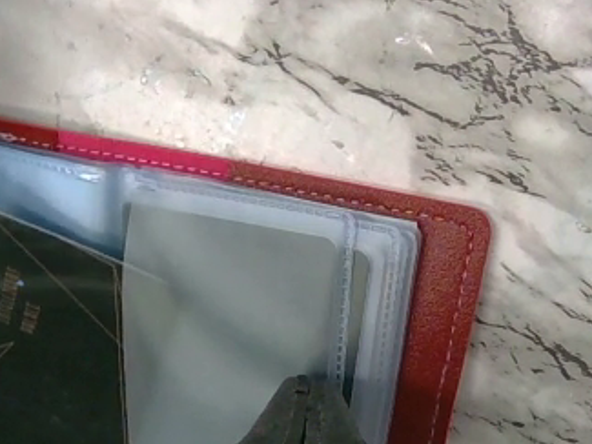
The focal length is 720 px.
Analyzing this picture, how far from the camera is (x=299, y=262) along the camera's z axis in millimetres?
147

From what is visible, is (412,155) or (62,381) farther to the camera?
(62,381)

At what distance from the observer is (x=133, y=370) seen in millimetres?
168

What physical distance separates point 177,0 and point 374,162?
5.4cm

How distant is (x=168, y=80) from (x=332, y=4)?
1.61 inches

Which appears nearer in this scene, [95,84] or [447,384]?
[447,384]

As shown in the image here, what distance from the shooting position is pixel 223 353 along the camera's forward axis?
0.16m

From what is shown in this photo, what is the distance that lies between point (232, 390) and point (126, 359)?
0.03 metres

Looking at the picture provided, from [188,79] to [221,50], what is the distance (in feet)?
0.03

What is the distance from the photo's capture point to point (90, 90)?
6.75 inches

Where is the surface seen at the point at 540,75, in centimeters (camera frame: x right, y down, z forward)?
(4.5, -2.7, 13.3)

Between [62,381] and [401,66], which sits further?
[62,381]

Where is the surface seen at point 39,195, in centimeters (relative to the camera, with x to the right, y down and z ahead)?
(-5.9, -0.6, 17.1)

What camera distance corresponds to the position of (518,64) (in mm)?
134

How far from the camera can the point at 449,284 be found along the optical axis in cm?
14.5

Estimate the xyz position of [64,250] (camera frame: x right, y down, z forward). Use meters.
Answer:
(-0.053, 0.007, 0.168)

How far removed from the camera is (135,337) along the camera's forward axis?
166 millimetres

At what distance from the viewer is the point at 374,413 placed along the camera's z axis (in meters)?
0.15

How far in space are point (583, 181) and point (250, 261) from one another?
0.07m

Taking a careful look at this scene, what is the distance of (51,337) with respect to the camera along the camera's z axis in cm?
17.1
